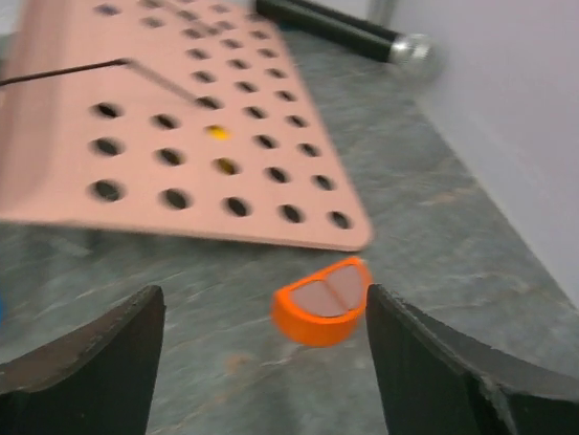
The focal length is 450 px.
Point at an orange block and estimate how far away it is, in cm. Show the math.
Location: (317, 309)
Edge pixels: (311, 274), (341, 340)
Span in pixels = sqrt((341 - 311)^2 + (340 - 274)^2) = 72 px
True span ≈ 4.6 cm
Depth = focal length * true span / span in pixels = 450 * 4.6 / 72 = 28.8 cm
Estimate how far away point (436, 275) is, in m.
0.343
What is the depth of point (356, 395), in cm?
27.6
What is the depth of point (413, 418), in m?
0.106
